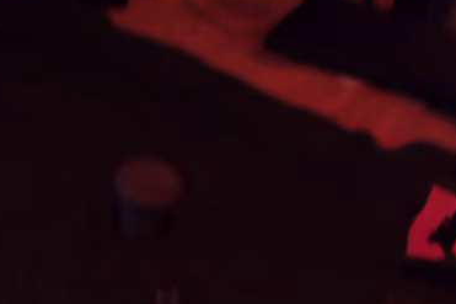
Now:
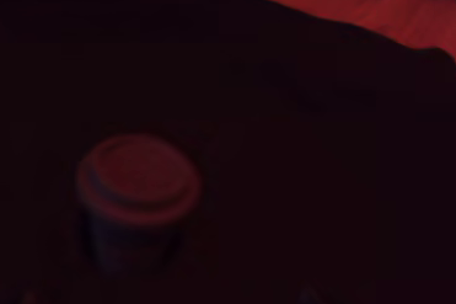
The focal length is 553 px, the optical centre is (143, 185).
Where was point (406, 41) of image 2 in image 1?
[349, 123]
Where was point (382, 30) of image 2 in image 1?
[334, 114]
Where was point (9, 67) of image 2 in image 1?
[77, 116]
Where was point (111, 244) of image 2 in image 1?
[129, 216]
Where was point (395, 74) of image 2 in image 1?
[330, 143]
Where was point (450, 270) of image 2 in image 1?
[330, 257]
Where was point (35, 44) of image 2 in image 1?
[94, 104]
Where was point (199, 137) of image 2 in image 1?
[192, 169]
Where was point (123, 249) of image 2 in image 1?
[136, 220]
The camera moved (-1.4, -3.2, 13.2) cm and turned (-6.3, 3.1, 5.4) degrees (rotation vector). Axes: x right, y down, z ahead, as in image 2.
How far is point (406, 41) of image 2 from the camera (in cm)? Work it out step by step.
In image 1: (349, 123)
Lens distortion: small
Corrected for the turn = (349, 123) rotated by (6.3, -3.1, -5.4) degrees = (310, 44)
Parallax in x = 310 - 406 = -96 px
Pixels from centre = 310 - 143 = 167 px
Depth = (focal length · move right - pixels from centre · move ahead) / parallax = (553 · (-1.4) - 167 · 13.2) / (-96) = (-774.2 - 2204.4) / (-96) = -2978.6 / (-96) = 31.0 cm
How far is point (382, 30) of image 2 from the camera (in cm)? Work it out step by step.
In image 1: (334, 114)
Lens distortion: small
Corrected for the turn = (334, 114) rotated by (6.3, -3.1, -5.4) degrees = (295, 36)
Parallax in x = 295 - 382 = -87 px
Pixels from centre = 295 - 143 = 152 px
Depth = (focal length · move right - pixels from centre · move ahead) / parallax = (553 · (-1.4) - 152 · 13.2) / (-87) = (-774.2 - 2006.4) / (-87) = -2780.6 / (-87) = 32.0 cm
